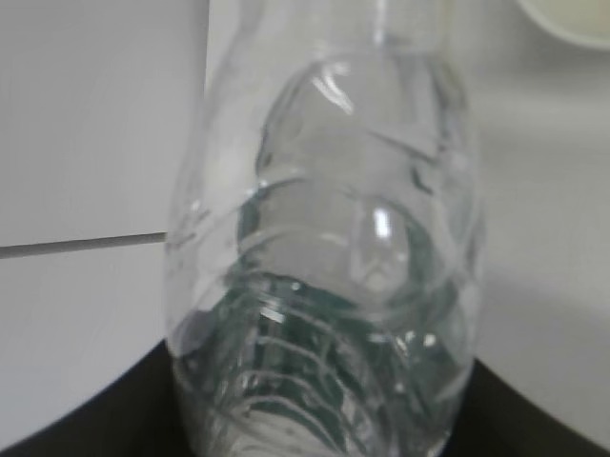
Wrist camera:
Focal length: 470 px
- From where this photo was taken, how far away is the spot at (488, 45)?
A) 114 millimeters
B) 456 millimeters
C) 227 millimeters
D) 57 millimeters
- C
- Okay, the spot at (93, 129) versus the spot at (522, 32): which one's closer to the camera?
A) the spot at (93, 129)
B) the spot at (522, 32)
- B
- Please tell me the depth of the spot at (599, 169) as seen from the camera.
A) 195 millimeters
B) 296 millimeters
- A
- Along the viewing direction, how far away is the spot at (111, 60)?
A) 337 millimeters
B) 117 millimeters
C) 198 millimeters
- A
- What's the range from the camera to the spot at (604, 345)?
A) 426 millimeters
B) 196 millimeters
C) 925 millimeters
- B
